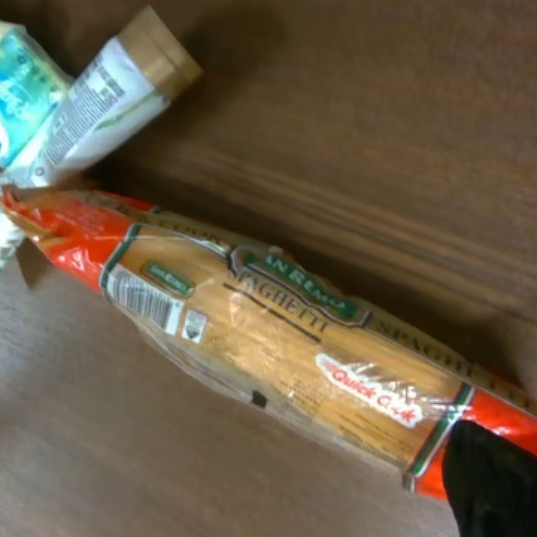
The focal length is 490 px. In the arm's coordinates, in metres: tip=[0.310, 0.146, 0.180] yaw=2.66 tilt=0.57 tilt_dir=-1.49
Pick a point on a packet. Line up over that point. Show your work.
Packet: at (291, 345)
Spot straight below the gripper: (304, 356)
Error right in the image ≈ -0.006 m
Error up in the image ≈ 0.005 m
Image right, in the arm's axes = (cos(yaw), sin(yaw)) = (cos(2.66), sin(2.66)) = (-0.886, 0.463)
Image up, in the arm's axes = (-sin(yaw), cos(yaw)) = (-0.463, -0.886)
Move = error right × image right + error up × image up = -0.006 × (-0.886, 0.463) + 0.005 × (-0.463, -0.886) = (0.003, -0.007) m
New position = tip + move = (0.310, 0.146) + (0.003, -0.007) = (0.313, 0.139) m
Distance to move = √(0.003² + (-0.007)²) = 0.008 m
Lined up before moving (within 0.02 m)? 0.008 < 0.02, so yes
